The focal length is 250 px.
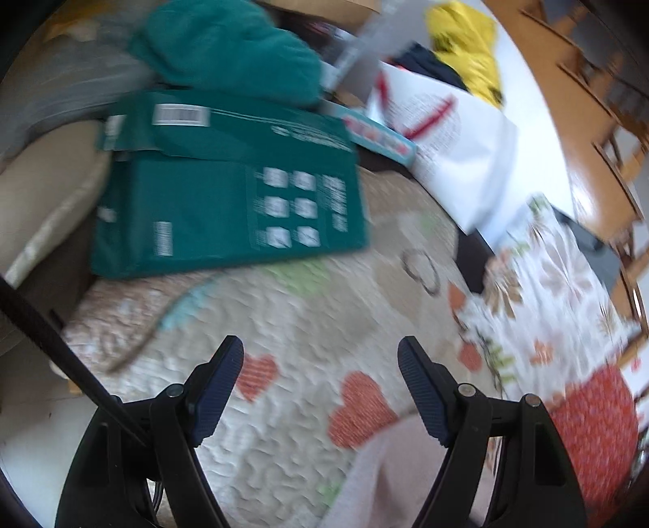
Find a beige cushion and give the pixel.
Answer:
(45, 195)

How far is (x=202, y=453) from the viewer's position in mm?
144

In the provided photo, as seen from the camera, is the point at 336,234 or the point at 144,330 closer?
the point at 144,330

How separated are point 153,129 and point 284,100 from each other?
0.652 ft

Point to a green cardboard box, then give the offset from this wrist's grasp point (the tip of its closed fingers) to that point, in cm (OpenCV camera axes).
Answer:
[227,191], offset (-9.3, -11.5, 9.6)

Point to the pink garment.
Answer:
(390,467)

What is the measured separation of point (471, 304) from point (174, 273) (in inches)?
21.84

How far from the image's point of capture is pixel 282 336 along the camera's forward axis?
0.24m

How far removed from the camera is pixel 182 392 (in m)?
0.07

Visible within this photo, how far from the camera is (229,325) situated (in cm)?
21.4

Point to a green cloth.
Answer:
(227, 49)

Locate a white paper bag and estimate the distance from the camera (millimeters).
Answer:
(454, 138), 426 millimeters

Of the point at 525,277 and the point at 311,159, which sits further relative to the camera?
the point at 525,277

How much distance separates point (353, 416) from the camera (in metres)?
0.23

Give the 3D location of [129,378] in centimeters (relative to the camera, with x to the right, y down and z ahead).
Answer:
(-15.8, 8.7, 14.6)

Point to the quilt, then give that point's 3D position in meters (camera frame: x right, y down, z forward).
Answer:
[284,325], at (-0.037, 0.054, 0.244)

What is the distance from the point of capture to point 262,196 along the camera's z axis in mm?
251

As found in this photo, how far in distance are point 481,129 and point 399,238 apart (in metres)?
0.32

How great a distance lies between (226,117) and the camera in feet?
0.74

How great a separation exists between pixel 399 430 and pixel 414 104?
0.57 m

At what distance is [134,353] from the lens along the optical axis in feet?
0.51

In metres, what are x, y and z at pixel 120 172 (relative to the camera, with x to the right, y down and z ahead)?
(-0.183, -0.091, 0.158)

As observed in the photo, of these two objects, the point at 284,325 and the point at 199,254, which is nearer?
the point at 199,254
